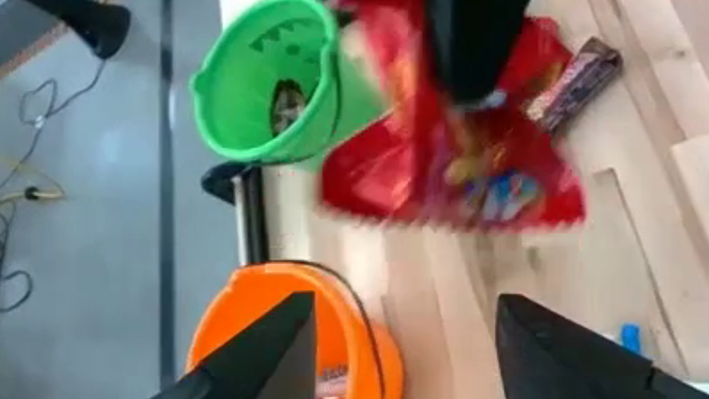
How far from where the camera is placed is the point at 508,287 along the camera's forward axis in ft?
1.605

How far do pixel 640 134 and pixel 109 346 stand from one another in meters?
1.984

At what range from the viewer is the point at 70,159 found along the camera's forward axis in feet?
8.195

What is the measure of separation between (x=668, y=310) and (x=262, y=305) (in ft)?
1.047

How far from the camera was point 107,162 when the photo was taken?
2347 millimetres

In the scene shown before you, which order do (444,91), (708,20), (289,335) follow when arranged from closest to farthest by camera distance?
(289,335) → (444,91) → (708,20)

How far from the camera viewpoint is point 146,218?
2114 millimetres

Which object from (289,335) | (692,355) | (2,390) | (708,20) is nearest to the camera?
(289,335)

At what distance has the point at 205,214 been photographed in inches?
76.77

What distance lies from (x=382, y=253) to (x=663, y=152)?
0.260m

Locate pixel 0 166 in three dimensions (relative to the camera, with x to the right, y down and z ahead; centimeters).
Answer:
(-171.2, -15.9, 278.4)

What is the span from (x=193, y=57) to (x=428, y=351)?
1.989 meters

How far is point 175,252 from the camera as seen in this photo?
1979mm

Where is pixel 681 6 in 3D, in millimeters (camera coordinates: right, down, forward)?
(272, -161, 481)

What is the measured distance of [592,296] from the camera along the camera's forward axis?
45.1cm

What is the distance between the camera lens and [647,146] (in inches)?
18.21

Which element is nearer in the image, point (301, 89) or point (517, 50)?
point (517, 50)

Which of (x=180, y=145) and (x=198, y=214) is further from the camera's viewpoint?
(x=180, y=145)

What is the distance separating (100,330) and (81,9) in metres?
1.329

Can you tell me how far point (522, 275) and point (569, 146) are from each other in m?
0.118

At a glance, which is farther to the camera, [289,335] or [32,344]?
[32,344]

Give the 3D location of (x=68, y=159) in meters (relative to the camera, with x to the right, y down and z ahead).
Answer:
(-1.243, -0.173, 2.506)

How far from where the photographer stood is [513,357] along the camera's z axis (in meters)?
0.097
